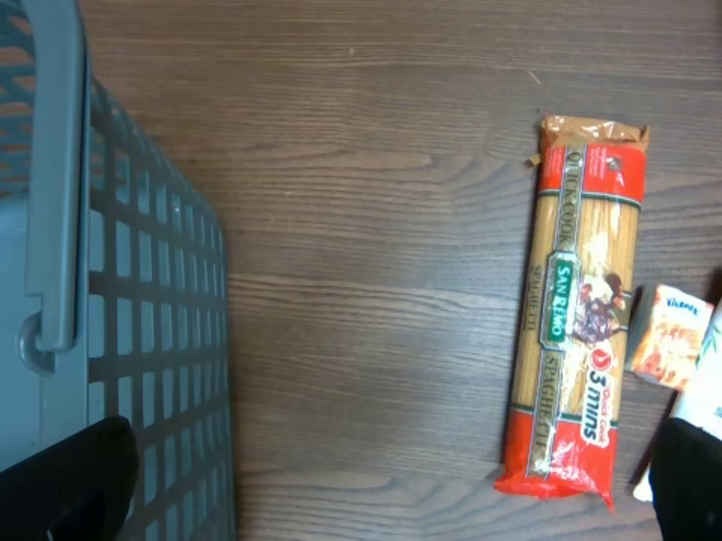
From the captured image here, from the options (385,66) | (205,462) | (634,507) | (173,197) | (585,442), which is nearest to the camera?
(173,197)

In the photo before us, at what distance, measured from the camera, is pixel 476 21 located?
1.493 ft

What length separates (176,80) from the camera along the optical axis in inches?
18.78

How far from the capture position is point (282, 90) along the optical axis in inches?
18.31

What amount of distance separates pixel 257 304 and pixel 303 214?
0.091 meters

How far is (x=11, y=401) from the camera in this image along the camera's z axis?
0.434 metres

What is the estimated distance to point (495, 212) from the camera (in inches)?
16.96

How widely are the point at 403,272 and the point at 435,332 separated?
59 millimetres

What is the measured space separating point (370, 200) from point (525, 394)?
0.212 m

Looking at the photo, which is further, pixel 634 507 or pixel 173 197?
pixel 634 507

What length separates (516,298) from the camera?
1.377 feet

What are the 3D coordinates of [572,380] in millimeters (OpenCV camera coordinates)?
(165, 86, 372)

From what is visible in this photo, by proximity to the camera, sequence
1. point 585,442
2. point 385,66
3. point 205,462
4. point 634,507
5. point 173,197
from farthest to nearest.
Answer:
point 385,66 > point 634,507 > point 585,442 > point 205,462 > point 173,197

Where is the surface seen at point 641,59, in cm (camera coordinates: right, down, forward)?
(25.9, -19.5, 43.5)

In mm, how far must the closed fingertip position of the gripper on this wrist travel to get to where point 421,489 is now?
352

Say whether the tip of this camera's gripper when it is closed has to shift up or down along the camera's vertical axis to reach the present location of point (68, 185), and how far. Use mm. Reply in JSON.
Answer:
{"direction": "up", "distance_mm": 62}

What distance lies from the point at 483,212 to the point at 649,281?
15.5 centimetres

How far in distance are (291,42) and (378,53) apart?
0.085 metres

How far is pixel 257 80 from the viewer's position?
0.469 metres

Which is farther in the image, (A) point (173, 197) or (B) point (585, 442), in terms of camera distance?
(B) point (585, 442)

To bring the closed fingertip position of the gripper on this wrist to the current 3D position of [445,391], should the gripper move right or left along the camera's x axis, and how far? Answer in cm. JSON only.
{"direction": "right", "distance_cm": 6.9}

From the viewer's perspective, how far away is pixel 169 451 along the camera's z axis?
0.892 feet

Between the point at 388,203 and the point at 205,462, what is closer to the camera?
the point at 205,462

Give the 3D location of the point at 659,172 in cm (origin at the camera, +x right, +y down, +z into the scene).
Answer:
(26.7, -8.8, 42.1)

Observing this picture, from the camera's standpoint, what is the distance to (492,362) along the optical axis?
41.5 centimetres

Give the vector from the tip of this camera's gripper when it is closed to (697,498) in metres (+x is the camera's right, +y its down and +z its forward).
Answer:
(0.050, 0.003, -0.020)

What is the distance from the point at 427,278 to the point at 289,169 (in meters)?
0.162
